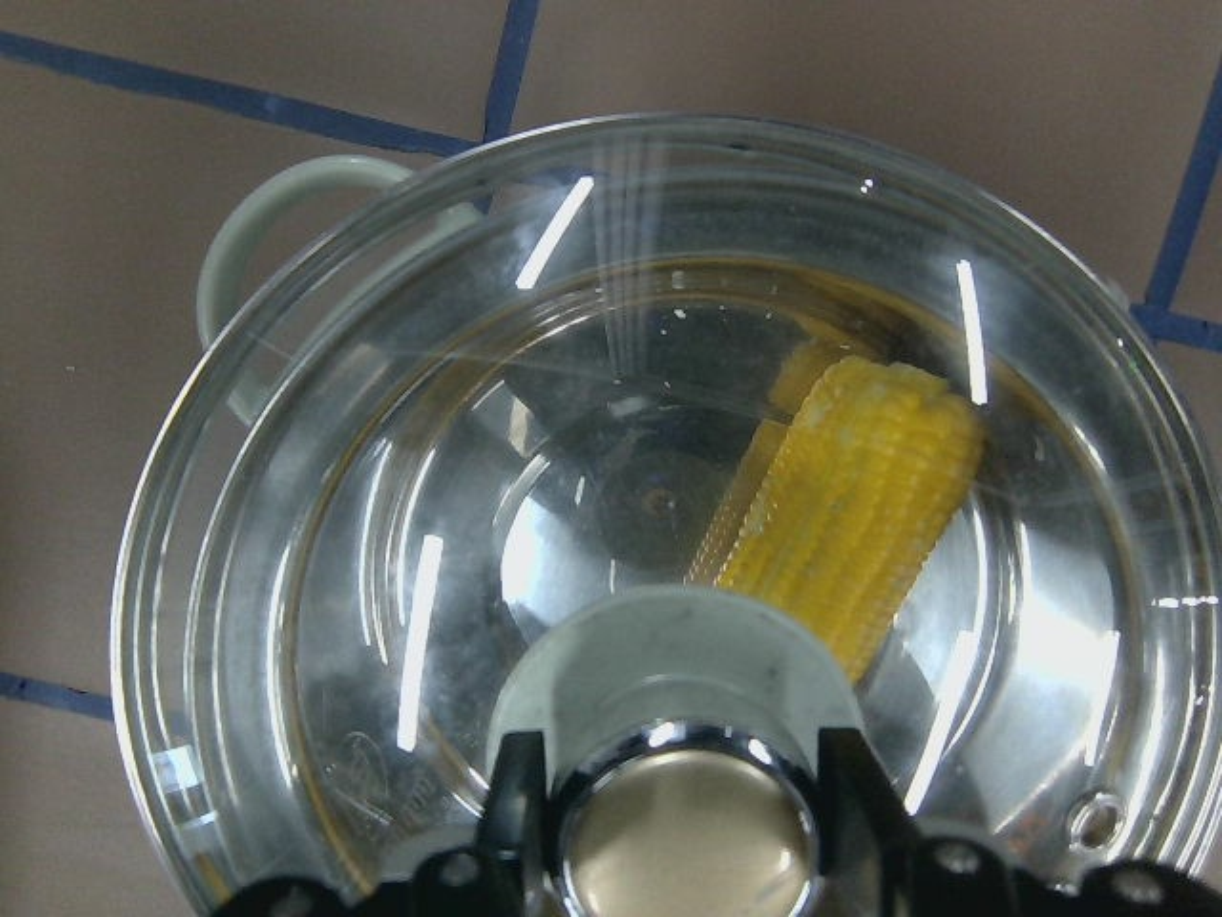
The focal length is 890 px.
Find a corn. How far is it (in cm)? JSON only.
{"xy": [867, 478], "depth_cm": 23.1}
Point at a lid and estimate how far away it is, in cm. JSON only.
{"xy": [499, 438], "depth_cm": 27.5}
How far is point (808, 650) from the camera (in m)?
0.18
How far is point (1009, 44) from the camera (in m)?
0.30
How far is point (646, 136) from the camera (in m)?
0.20
